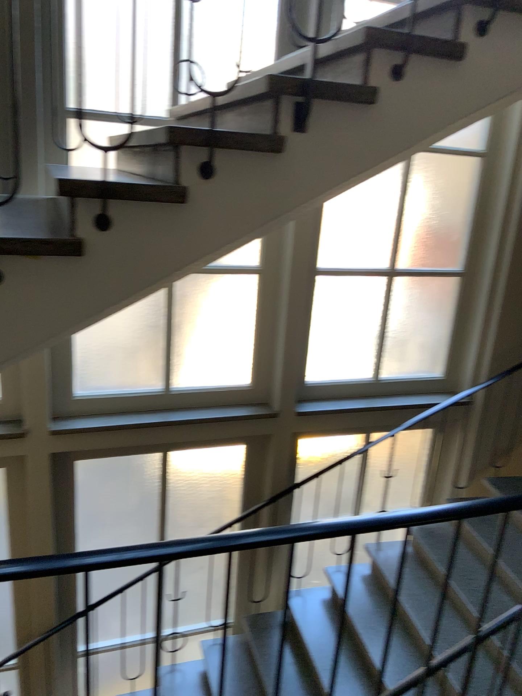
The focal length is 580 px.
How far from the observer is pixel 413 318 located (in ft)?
14.5

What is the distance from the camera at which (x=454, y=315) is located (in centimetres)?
453

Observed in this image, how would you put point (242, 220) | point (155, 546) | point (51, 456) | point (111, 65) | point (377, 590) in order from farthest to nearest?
point (377, 590), point (51, 456), point (111, 65), point (242, 220), point (155, 546)

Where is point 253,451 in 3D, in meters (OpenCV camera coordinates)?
(-0.05, 0.81, 4.23)

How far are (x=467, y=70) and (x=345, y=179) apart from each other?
1.69 ft

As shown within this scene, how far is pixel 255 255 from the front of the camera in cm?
394

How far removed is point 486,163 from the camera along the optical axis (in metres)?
4.24

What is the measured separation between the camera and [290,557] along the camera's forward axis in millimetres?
4562

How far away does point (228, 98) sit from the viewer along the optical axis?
208 centimetres

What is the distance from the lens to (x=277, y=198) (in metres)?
1.80

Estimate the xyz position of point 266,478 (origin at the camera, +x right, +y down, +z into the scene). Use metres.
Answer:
(0.05, 1.02, 4.28)

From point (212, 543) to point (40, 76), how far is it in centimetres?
292

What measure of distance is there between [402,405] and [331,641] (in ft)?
5.72

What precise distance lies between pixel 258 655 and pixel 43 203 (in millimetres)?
3438

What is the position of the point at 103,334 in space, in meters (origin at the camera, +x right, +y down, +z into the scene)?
(-1.04, -0.04, 3.85)

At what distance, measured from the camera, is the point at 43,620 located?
4004mm

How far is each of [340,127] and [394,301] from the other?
2664 mm

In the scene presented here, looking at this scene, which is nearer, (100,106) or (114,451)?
(100,106)

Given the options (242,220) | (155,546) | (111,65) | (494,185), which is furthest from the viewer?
(494,185)

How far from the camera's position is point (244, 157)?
1729mm

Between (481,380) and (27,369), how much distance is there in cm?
334

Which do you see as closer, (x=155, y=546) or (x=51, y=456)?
(x=155, y=546)

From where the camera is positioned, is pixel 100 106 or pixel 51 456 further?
pixel 51 456
